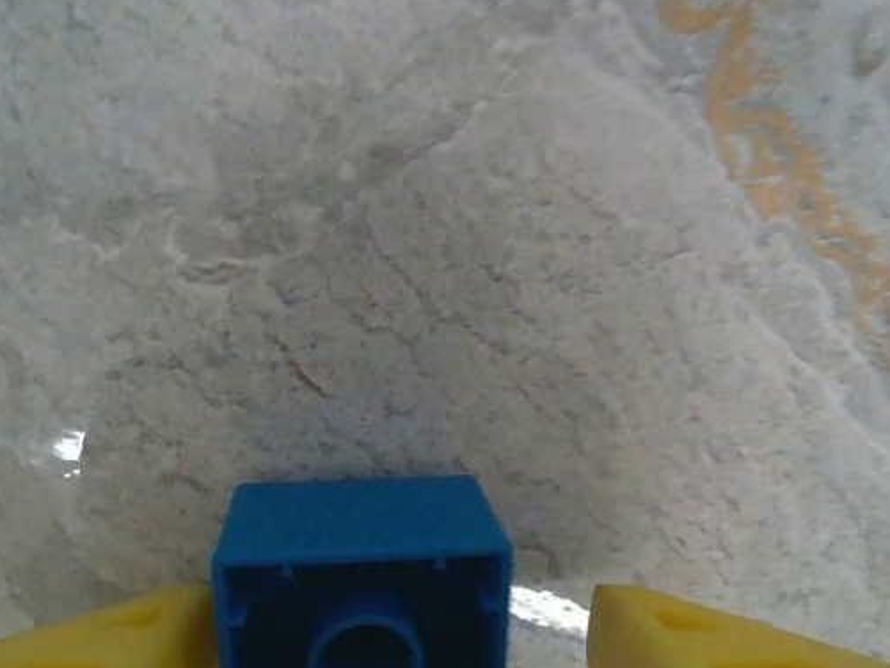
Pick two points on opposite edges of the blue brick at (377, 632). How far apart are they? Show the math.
Actual span ~ 3.1 cm
Edge pixels: (221, 638), (507, 628)
Span in pixels = sqrt((507 - 221)**2 + (638 - 628)**2) = 286 px
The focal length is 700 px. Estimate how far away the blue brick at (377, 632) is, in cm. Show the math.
Depth = focal length * actual span / span in pixels = 700 * 3.1 / 286 = 7.6 cm
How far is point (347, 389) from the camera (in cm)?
9.2
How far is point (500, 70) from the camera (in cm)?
8.4
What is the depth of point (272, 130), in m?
0.083
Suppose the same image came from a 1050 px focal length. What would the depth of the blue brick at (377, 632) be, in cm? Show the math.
Depth = focal length * actual span / span in pixels = 1050 * 3.1 / 286 = 11.4 cm
